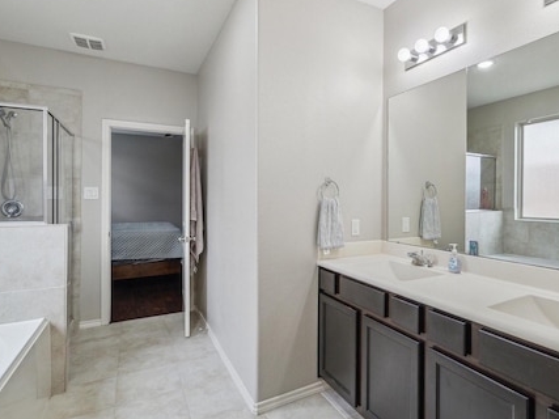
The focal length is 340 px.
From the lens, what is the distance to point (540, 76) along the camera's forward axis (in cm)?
148

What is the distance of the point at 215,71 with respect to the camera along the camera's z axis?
306 centimetres

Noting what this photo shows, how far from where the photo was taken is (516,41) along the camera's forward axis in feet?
5.07

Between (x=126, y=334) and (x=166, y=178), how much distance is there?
14.0ft

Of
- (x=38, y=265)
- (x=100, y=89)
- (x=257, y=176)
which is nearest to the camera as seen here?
(x=257, y=176)

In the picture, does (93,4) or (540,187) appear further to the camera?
(93,4)

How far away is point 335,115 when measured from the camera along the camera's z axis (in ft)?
7.45

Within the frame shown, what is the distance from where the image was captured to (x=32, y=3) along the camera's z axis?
2611 mm

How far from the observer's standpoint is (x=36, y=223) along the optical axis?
2.48 m

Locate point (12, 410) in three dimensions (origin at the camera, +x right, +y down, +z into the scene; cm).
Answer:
(-126, 95, 180)

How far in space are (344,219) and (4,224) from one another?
7.23 feet

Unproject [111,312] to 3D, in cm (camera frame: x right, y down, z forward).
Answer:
(-182, 113, 403)

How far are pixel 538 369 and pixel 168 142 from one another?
23.8ft

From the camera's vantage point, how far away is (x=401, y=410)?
1.58 metres

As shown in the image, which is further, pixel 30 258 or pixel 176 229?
pixel 176 229

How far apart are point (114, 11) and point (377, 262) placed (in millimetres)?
2701

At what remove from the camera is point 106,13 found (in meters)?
2.71

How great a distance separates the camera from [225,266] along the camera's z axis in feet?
9.03

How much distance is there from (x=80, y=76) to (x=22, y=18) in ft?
2.28

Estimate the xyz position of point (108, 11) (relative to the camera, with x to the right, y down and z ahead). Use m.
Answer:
(-1.28, -1.51, 2.67)

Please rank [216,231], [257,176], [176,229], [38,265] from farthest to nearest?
[176,229], [216,231], [38,265], [257,176]

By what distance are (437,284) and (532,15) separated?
139 centimetres
